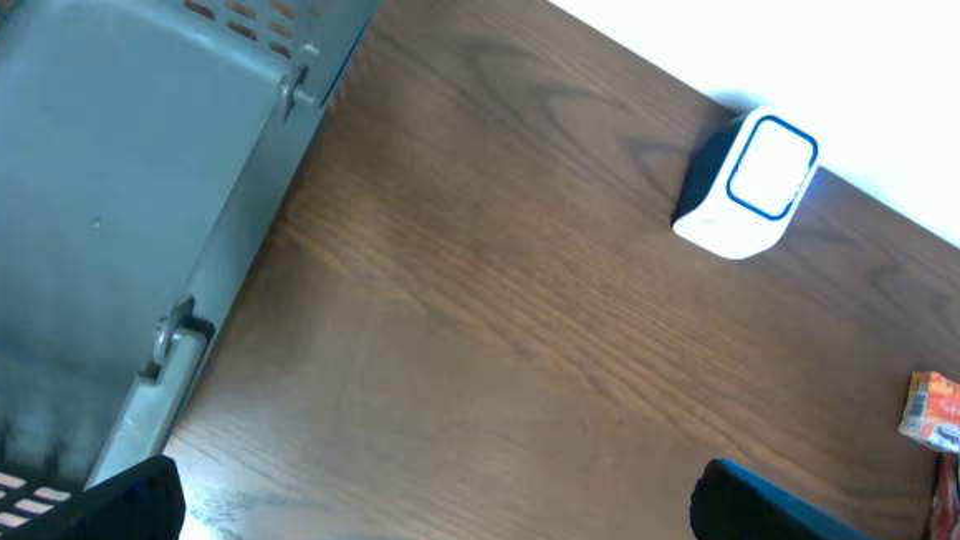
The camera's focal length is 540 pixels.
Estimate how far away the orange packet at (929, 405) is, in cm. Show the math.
True size ≈ 8.0 cm
Endpoints: (929, 371), (929, 446)
Size in the image = 446 - 371 = 75 px
Distance from the camera = focal length × true size / size in the image = 540 × 8.0 / 75 = 57.6 cm
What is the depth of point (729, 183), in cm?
50.7
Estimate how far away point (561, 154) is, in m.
0.550
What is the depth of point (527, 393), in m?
0.507
